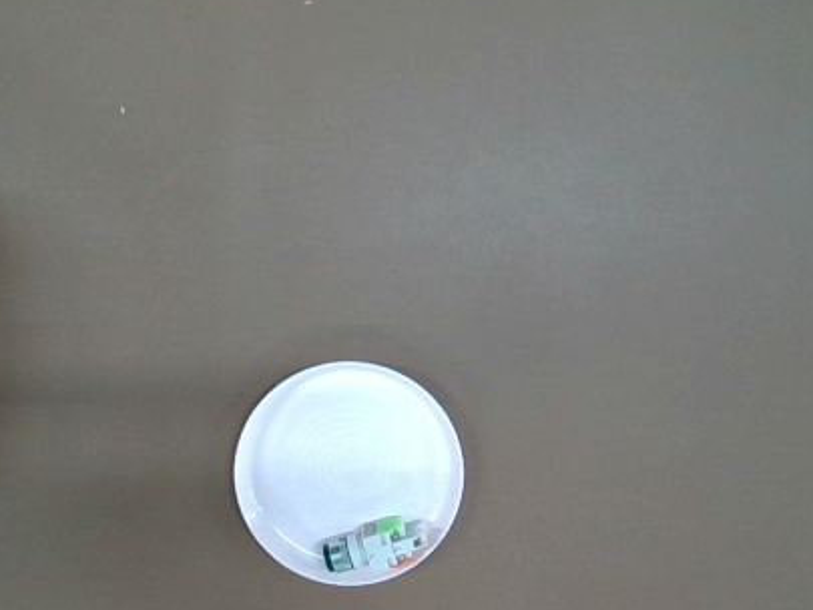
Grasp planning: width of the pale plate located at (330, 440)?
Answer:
Approximately 7.3 inches
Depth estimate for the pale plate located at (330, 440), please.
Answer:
Approximately 25.0 inches
